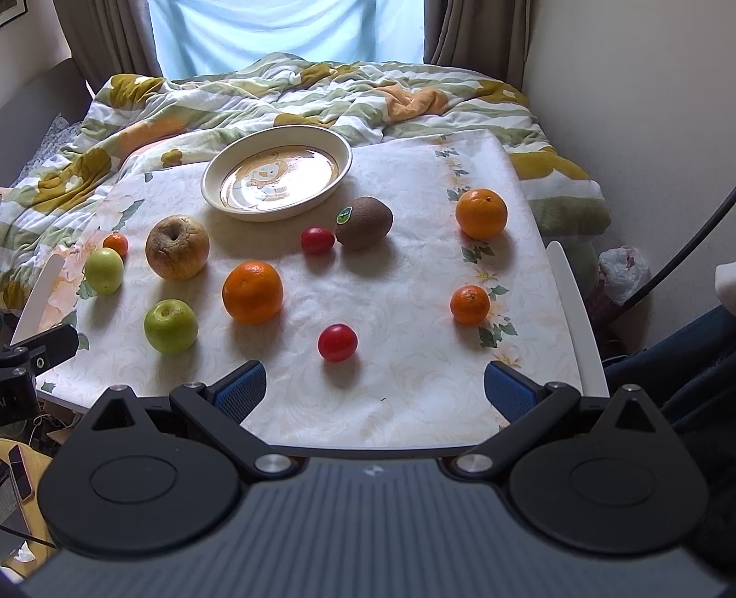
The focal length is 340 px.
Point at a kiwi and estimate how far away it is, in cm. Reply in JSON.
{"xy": [364, 223], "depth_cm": 33.1}
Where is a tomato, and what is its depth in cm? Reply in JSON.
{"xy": [338, 341], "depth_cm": 26.9}
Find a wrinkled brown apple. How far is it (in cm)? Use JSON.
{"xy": [177, 245], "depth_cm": 29.5}
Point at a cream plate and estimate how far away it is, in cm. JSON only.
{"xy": [277, 173], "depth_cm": 42.9}
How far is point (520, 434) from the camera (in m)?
0.065
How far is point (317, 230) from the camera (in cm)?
34.2
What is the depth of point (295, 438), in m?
0.240
